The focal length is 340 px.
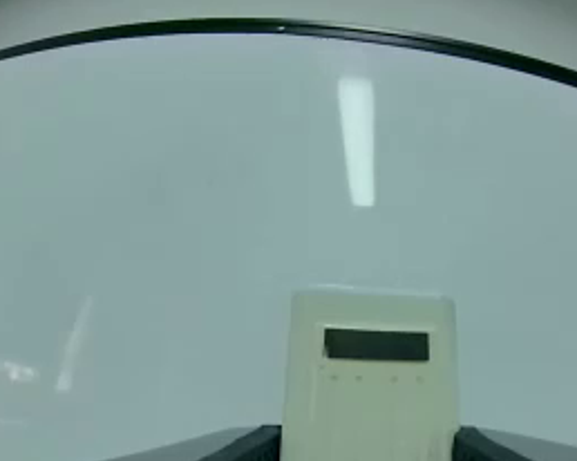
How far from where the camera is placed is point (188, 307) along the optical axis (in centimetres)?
15.3

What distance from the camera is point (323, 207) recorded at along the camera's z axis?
0.166 metres

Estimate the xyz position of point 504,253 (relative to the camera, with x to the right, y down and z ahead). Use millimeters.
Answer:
(101, 10, 137)

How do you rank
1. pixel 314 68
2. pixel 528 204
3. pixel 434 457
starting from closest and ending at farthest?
pixel 434 457 < pixel 528 204 < pixel 314 68

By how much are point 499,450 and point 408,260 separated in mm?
93

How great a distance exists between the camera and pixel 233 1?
968mm

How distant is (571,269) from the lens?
126 millimetres

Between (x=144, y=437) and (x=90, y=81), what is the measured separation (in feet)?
0.870

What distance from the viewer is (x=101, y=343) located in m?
0.152

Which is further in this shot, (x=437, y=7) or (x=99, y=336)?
(x=437, y=7)

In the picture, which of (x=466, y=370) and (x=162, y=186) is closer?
(x=466, y=370)

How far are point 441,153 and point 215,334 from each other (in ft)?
0.485

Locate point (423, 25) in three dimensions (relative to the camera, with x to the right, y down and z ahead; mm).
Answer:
(355, -599, 839)

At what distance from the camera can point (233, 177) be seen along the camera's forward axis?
184 millimetres

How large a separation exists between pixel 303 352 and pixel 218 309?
64mm

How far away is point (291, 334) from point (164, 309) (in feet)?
0.263

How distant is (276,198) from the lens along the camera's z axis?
0.173m

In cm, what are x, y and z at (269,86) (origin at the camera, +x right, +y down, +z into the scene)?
(-1.5, -9.4, 21.8)

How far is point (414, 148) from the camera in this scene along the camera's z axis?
0.175 meters

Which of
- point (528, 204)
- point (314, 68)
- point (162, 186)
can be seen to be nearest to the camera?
point (528, 204)

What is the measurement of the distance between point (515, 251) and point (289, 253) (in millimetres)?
109

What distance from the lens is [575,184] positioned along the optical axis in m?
0.148

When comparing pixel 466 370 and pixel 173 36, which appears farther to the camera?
pixel 173 36
